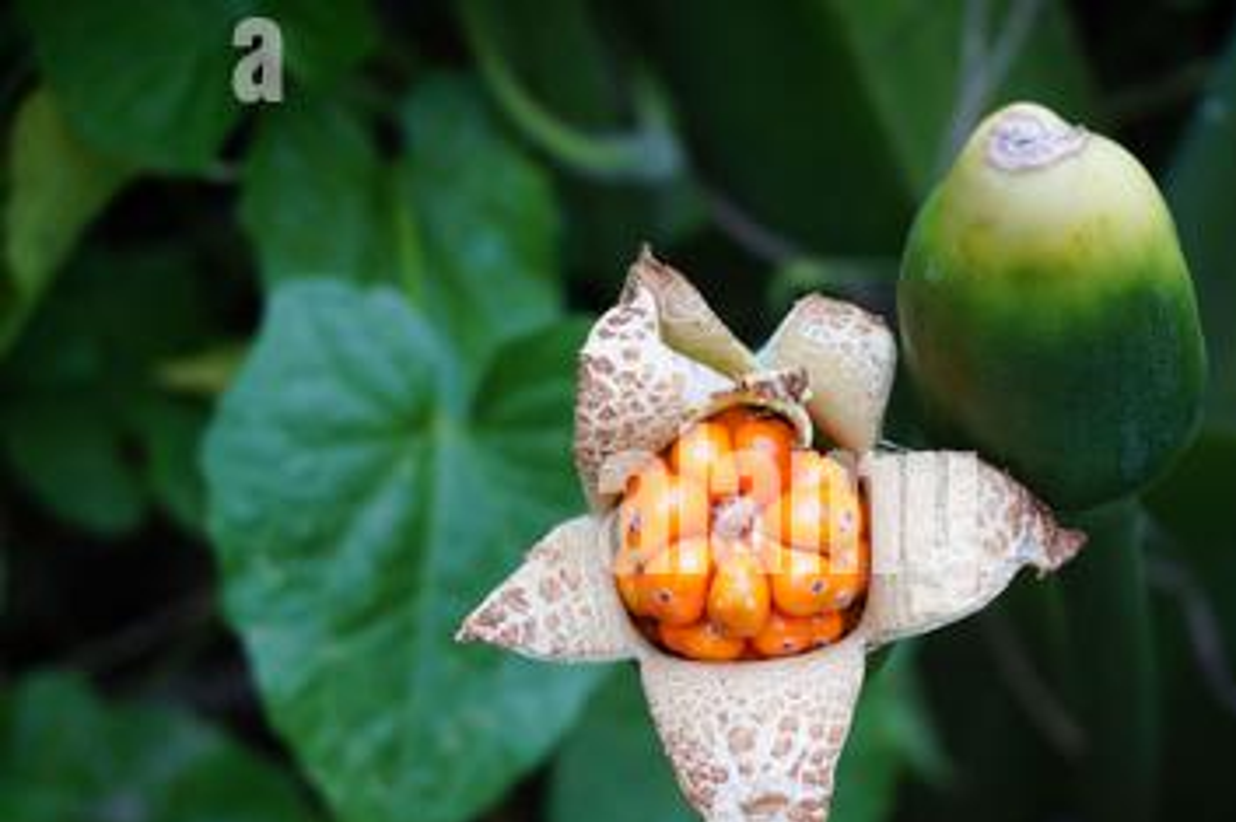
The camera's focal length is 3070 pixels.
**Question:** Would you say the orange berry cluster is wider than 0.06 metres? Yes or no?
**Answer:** No.

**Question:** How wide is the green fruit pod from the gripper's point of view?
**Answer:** 0.038 metres.

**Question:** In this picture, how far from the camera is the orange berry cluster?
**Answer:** 0.398 metres.

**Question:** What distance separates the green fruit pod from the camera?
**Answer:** 0.395 metres.

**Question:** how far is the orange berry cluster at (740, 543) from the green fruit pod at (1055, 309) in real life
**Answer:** 0.051 metres.

